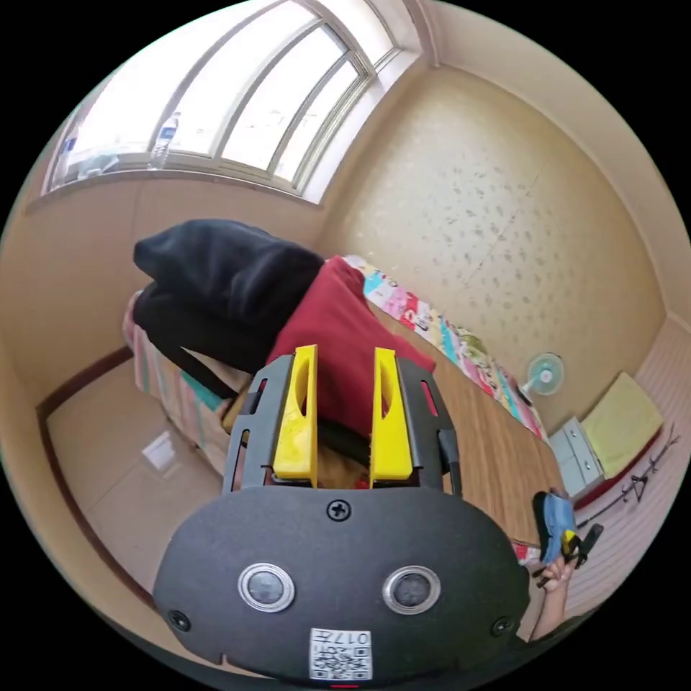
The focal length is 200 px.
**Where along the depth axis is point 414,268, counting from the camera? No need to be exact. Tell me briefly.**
I'd estimate 1.6 m.

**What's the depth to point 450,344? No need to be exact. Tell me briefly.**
It's about 1.3 m away.

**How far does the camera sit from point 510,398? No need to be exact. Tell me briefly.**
Approximately 1.2 m.

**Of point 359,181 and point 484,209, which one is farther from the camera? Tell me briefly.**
Point 359,181, I'd say.

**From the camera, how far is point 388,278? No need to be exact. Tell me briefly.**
The depth is 1.7 m.

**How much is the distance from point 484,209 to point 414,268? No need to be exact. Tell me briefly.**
They're about 0.9 m apart.

